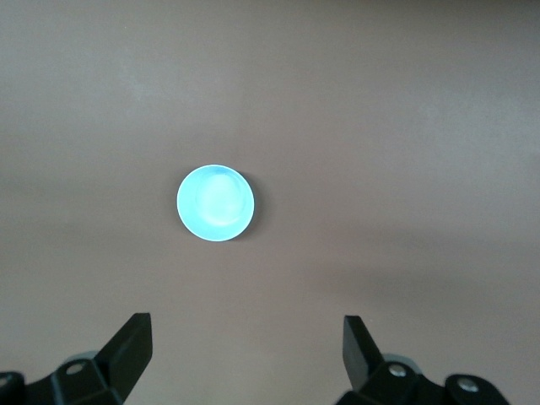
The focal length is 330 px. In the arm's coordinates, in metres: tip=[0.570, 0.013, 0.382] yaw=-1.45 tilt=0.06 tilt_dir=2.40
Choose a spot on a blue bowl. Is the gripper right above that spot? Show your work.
Blue bowl: pixel (214, 198)
Spot straight below the gripper: (273, 204)
Offset right in the picture: about -0.096 m
Offset up in the picture: about 0.012 m
Picture right, in the arm's axes = (cos(yaw), sin(yaw)) = (cos(-1.45), sin(-1.45)) = (0.121, -0.993)
Picture up, in the arm's axes = (-sin(yaw), cos(yaw)) = (0.993, 0.121)
Move = offset right * picture right + offset up * picture up = -0.096 * (0.121, -0.993) + 0.012 * (0.993, 0.121) = (0.000, 0.097) m
Goal = tip + move = (0.570, 0.013) + (0.000, 0.097) = (0.570, 0.110) m
Distance to move = sqrt(0.000^2 + 0.097^2) = 0.097 m
Lined up (within 0.02 m)? 0.097 >= 0.02, so no
